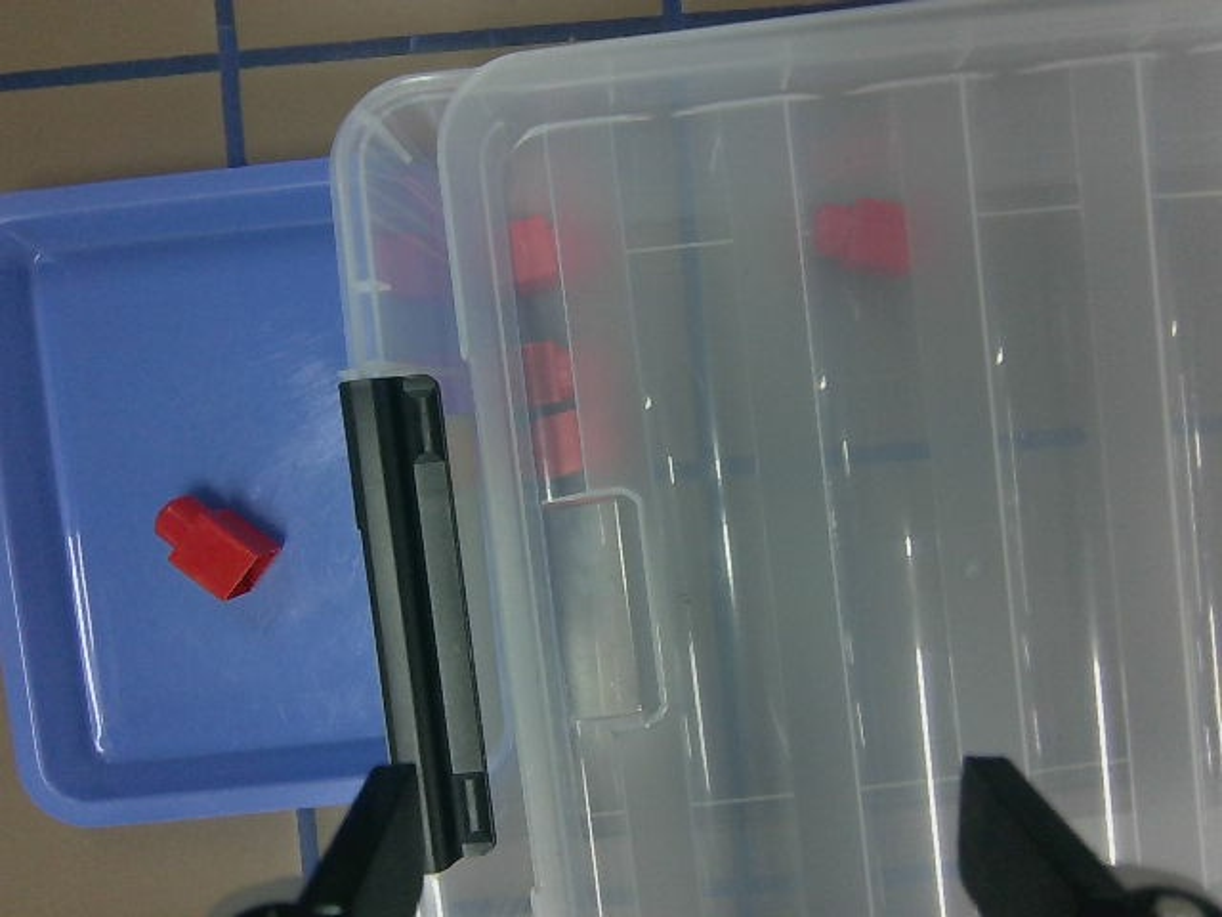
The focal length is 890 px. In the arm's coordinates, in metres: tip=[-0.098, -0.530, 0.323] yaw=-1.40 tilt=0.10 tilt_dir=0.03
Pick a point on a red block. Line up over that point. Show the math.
Red block: at (222, 553)
Where the gripper would land: (637, 559)
Offset right in the picture ≈ -0.213 m
Offset up in the picture ≈ 0.012 m
Picture right, in the arm's axes = (cos(yaw), sin(yaw)) = (cos(-1.40), sin(-1.40)) = (0.170, -0.985)
Picture up, in the arm's axes = (-sin(yaw), cos(yaw)) = (0.985, 0.170)
Move = offset right * picture right + offset up * picture up = -0.213 * (0.170, -0.985) + 0.012 * (0.985, 0.170) = (-0.024, 0.212) m
New position = tip + move = (-0.098, -0.530) + (-0.024, 0.212) = (-0.122, -0.318) m
Distance to move = sqrt((-0.024)^2 + 0.212^2) = 0.213 m
Already lined up (within 0.02 m)? 0.213 >= 0.02, so no
